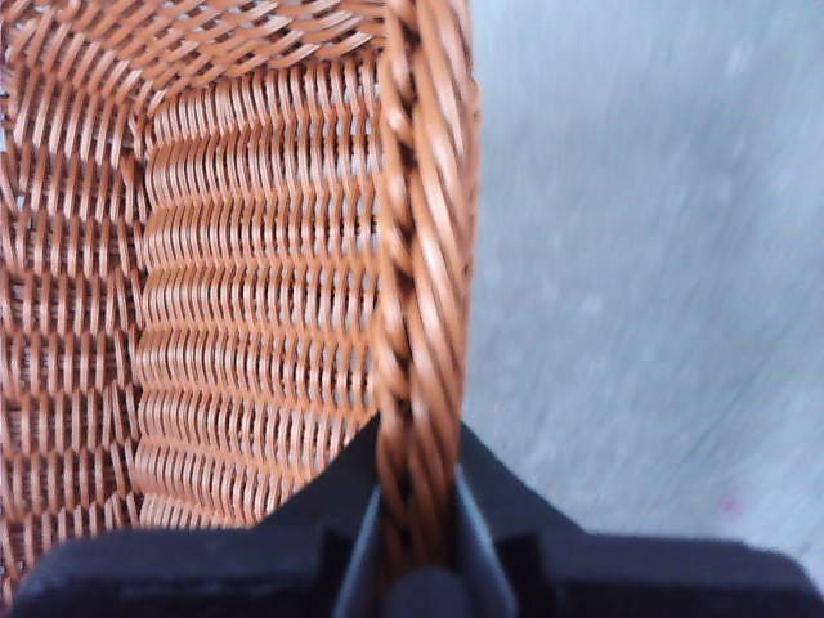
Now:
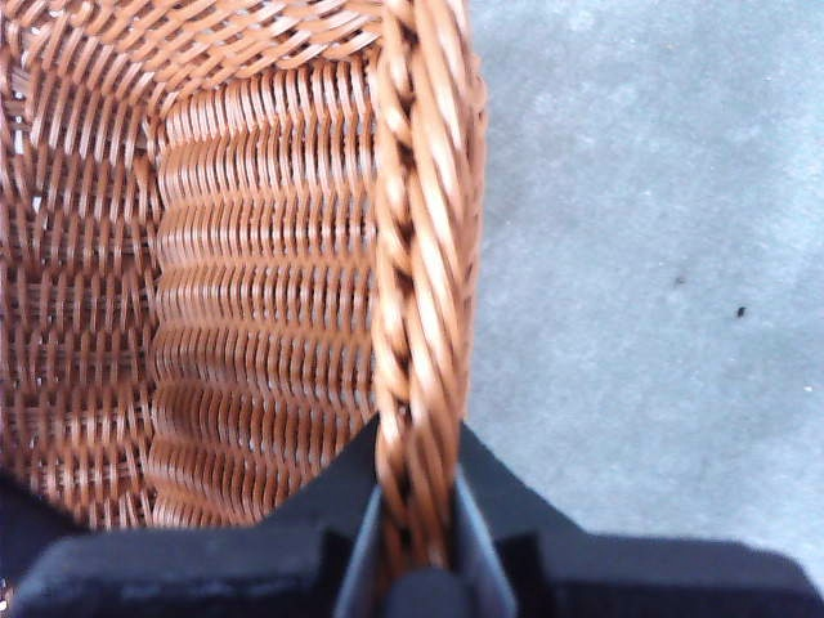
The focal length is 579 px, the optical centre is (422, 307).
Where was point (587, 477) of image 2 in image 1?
hidden
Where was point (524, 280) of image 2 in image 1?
hidden
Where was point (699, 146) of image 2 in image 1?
hidden
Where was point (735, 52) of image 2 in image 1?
hidden
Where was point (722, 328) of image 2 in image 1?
hidden
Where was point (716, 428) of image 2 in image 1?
hidden
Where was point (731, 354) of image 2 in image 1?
hidden
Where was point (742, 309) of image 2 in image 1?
hidden
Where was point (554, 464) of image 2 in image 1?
hidden
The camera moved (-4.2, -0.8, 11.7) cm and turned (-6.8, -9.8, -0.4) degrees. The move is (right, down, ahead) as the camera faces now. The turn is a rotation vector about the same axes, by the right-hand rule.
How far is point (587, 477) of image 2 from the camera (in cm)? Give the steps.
In image 1: hidden, so can't triangulate
Depth by eye ≈ 23.4 cm
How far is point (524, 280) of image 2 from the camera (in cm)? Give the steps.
In image 1: hidden, so can't triangulate
Depth by eye ≈ 25.4 cm
